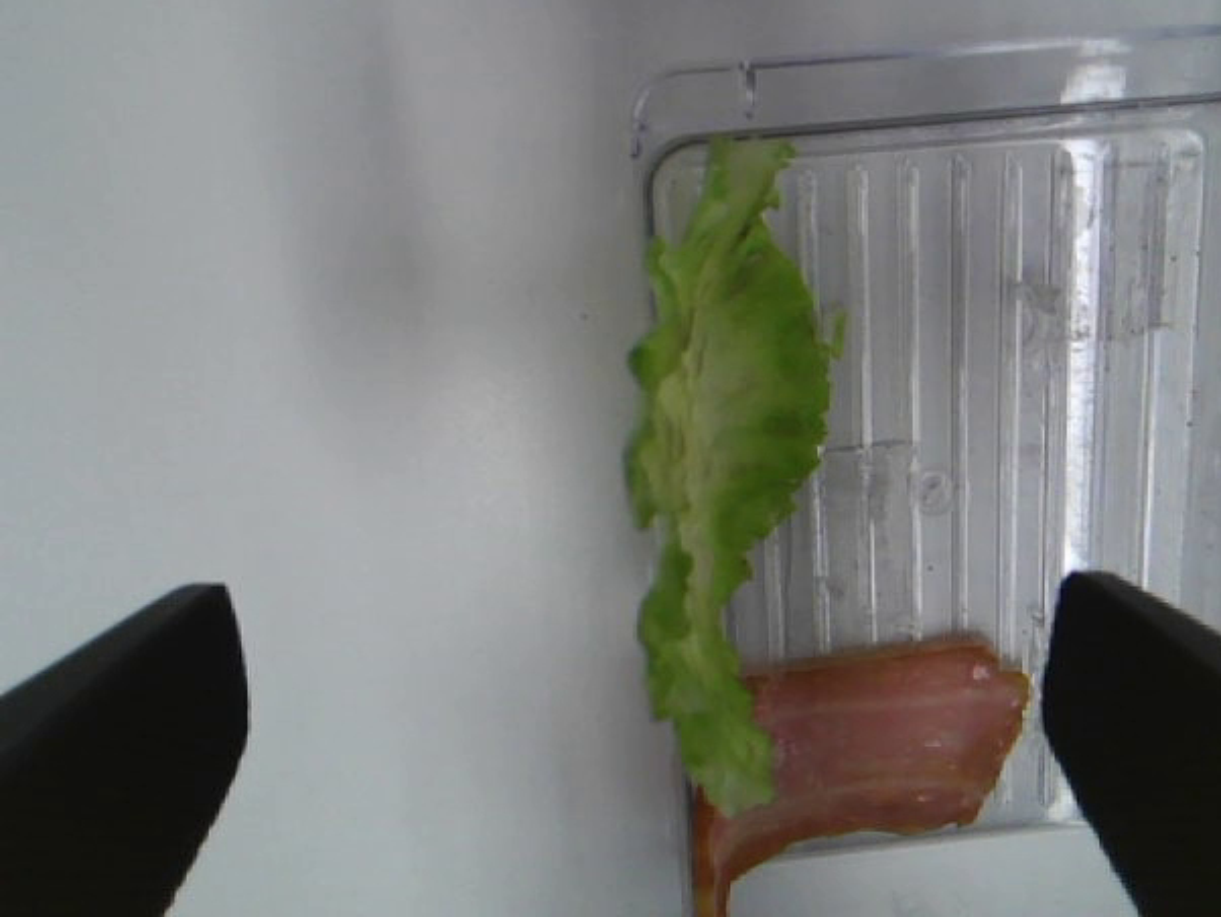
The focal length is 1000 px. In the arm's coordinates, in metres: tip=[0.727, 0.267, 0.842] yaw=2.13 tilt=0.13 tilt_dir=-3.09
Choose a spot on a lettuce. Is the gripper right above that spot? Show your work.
Lettuce: pixel (733, 364)
Going straight down, the gripper lands at: (607, 407)
Offset right in the image ≈ 0.026 m
Offset up in the image ≈ 0.013 m
Image right, in the arm's axes = (cos(yaw), sin(yaw)) = (cos(2.13), sin(2.13)) = (-0.531, 0.848)
Image up, in the arm's axes = (-sin(yaw), cos(yaw)) = (-0.848, -0.531)
Move = offset right * image right + offset up * image up = 0.026 * (-0.531, 0.848) + 0.013 * (-0.848, -0.531) = (-0.025, 0.015) m
Target = tip + move = (0.727, 0.267) + (-0.025, 0.015) = (0.702, 0.282) m
Distance to move = sqrt((-0.025)^2 + 0.015^2) = 0.029 m
Lined up (within 0.02 m)? 0.029 >= 0.02, so no
